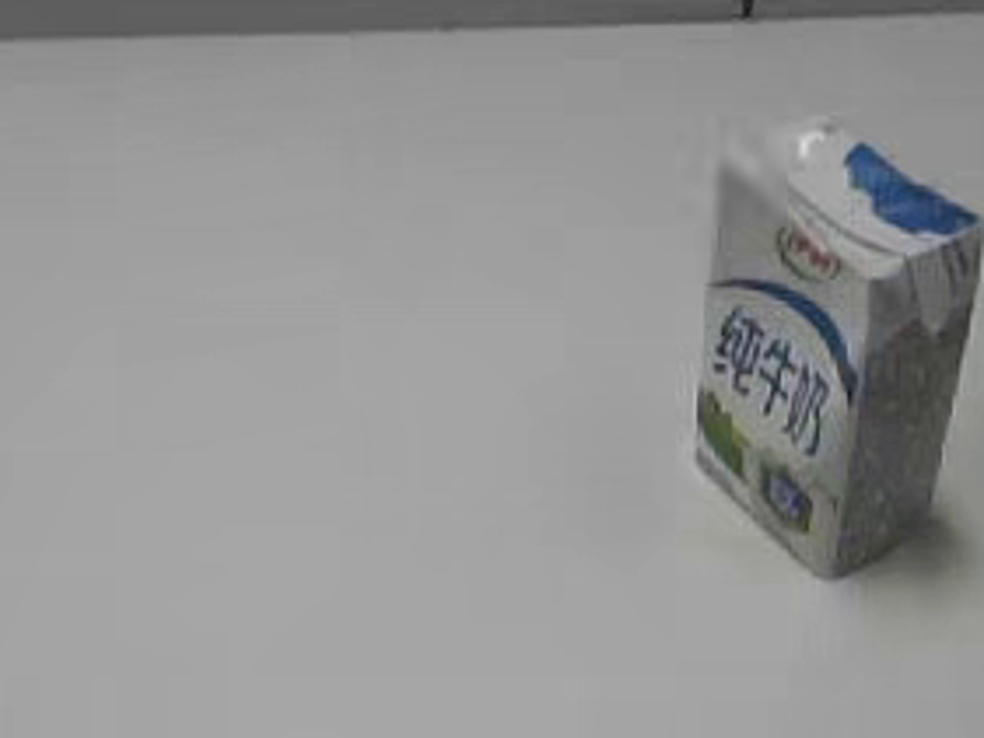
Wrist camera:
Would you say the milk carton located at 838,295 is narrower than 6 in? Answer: yes
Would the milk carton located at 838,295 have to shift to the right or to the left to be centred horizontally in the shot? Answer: left
